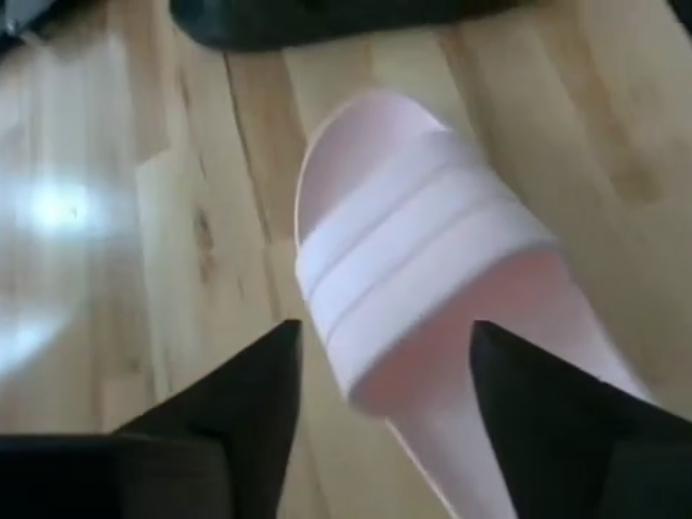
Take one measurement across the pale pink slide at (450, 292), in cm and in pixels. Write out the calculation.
Physical size ≈ 8.9 cm
Opposite edges: (340, 386), (537, 219)
Size in pixels = √((537 − 340)² + (386 − 219)²) = 258 px
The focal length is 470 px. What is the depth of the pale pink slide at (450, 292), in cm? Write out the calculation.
Distance = focal length × physical size / size in pixels = 470 × 8.9 / 258 = 16.2 cm
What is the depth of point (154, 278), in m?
0.30
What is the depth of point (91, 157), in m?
0.36
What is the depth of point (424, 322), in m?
0.15
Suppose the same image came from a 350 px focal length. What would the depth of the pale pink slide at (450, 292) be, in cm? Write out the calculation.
Distance = focal length × physical size / size in pixels = 350 × 8.9 / 258 = 12.1 cm
